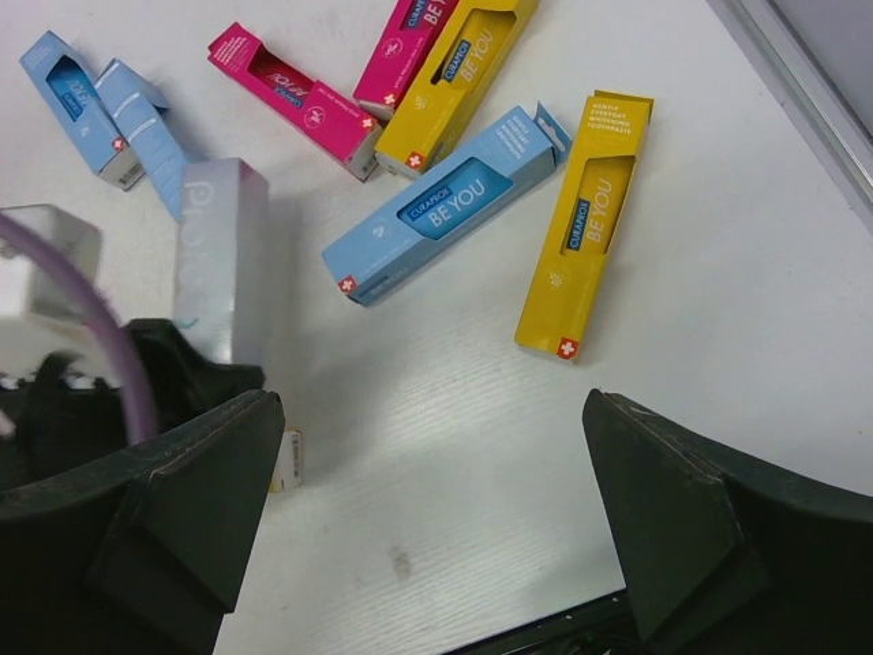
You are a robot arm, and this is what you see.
Give the true size of the light blue carton at (x=520, y=150) along its longest axis. (in meters) Reply in plain English. About 0.17 meters, I think.
Give the true size of the yellow carton at (x=610, y=137) along its longest axis. (in meters) Reply in plain English. About 0.16 meters, I think.
Is the light blue carton at (x=520, y=150) more than 0.02 meters wide, edge to edge? Yes
To grasp the yellow carton at (x=610, y=137), what opening width is needed (meters)? Reply in plain English. Around 0.04 meters, I'd say.
How far is the light blue carton at (x=520, y=150) from where the picture was taken (meters)? Reply in plain English. Its depth is about 0.32 meters.
